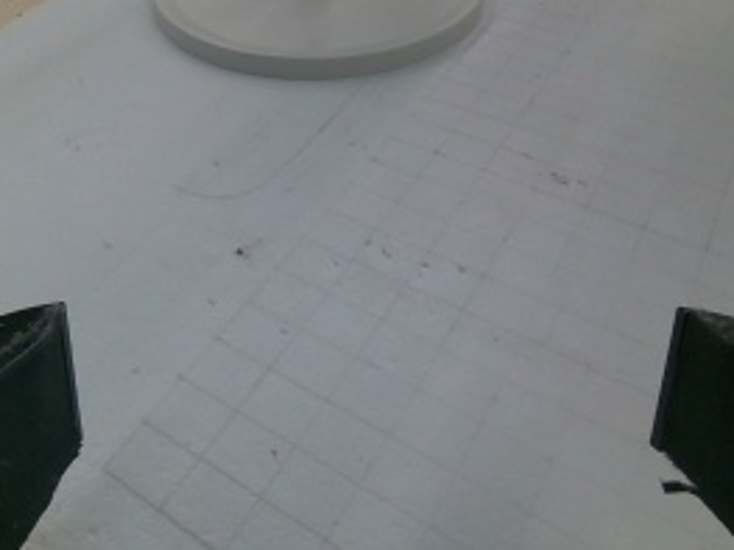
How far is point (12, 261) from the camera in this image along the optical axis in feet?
0.772

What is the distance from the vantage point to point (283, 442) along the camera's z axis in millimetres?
192

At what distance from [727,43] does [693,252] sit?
18.3cm

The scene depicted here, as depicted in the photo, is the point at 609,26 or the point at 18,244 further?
the point at 609,26

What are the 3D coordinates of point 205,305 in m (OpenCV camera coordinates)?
(-0.062, 0.012, 0.226)

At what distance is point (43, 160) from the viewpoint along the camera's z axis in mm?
278

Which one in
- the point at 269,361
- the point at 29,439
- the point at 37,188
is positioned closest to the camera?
the point at 29,439

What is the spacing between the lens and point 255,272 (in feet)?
0.785

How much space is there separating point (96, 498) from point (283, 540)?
0.059 meters

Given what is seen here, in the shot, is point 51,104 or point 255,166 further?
point 51,104

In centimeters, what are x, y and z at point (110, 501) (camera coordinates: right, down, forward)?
(-7.8, 6.9, 17.5)

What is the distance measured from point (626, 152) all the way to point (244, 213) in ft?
0.599

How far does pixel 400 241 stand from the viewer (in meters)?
0.255

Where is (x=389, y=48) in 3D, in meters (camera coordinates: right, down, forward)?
(0.011, -0.122, 0.333)

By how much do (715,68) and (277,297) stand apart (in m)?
0.282

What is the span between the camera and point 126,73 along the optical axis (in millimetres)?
330

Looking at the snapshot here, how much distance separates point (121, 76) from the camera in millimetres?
328

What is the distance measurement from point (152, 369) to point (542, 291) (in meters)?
0.150

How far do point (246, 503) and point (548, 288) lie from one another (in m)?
0.139

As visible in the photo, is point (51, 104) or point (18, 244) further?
point (51, 104)

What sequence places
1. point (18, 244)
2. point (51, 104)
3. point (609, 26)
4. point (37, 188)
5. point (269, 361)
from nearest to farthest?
point (269, 361) < point (18, 244) < point (37, 188) < point (51, 104) < point (609, 26)

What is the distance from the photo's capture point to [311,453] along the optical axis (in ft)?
0.624

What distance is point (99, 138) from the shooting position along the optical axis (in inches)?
11.47
